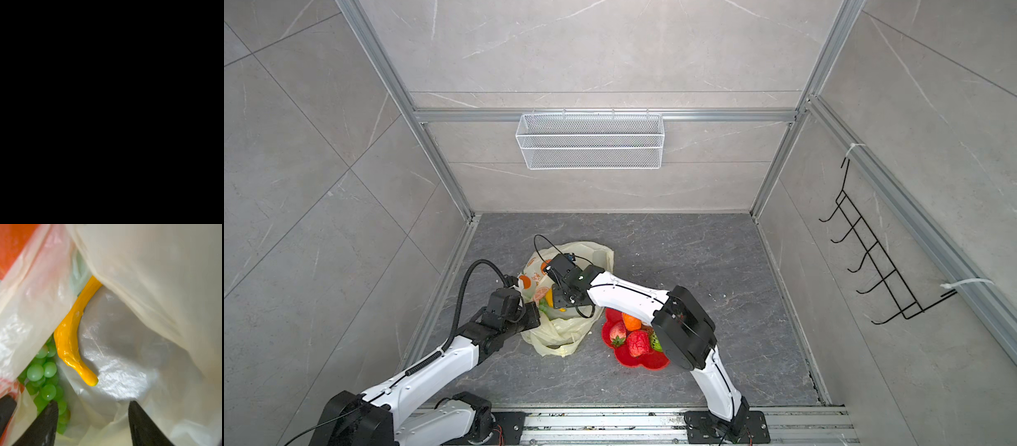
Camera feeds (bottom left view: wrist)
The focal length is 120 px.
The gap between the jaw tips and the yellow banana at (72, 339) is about 8 cm.
